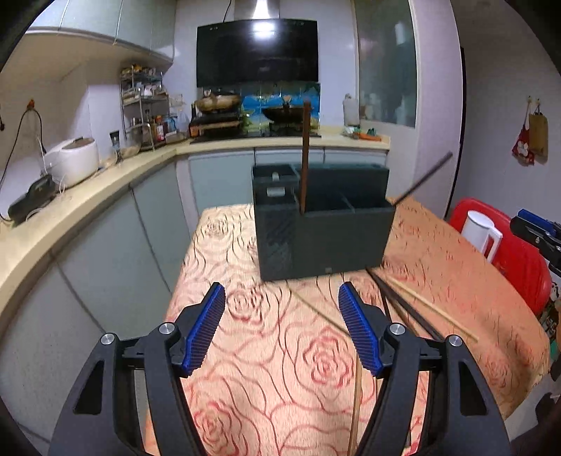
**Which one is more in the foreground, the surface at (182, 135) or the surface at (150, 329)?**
the surface at (150, 329)

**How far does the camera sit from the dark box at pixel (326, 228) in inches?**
11.3 in

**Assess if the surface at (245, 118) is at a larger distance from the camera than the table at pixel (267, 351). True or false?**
true

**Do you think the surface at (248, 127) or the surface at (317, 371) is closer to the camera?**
the surface at (317, 371)

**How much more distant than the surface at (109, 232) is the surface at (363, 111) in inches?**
31.4 in

